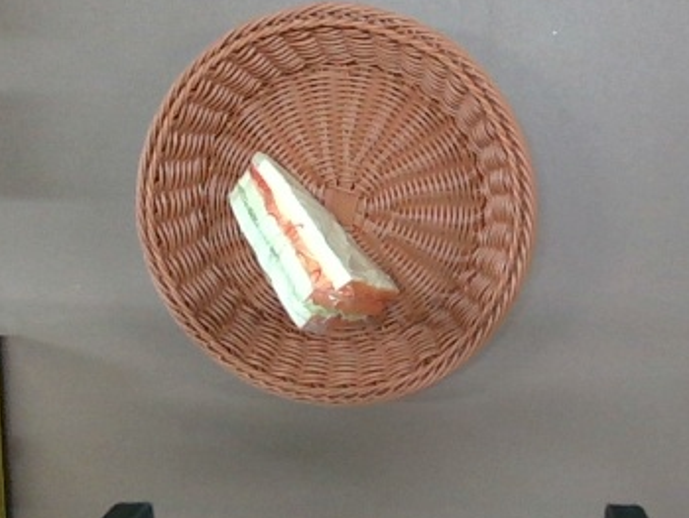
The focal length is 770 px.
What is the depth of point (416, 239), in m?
0.602
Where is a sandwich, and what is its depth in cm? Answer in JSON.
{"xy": [308, 247], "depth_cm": 51.3}
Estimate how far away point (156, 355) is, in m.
0.633
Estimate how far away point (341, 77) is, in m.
0.580
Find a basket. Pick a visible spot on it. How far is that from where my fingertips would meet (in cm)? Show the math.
Where the fingertips would meet: at (385, 517), depth ≈ 16.3 cm
Basket: at (457, 123), depth ≈ 58.3 cm
Ahead = object depth − fingertip depth = 58.3 − 16.3 = 42.0 cm
Right of the fingertips ≈ 2.4 cm
Down from the fingertips ≈ -16.6 cm
Total distance = √(ahead² + right² + down²) = √(42.0² + 2.4² + (-16.6)²) = 45.2 cm
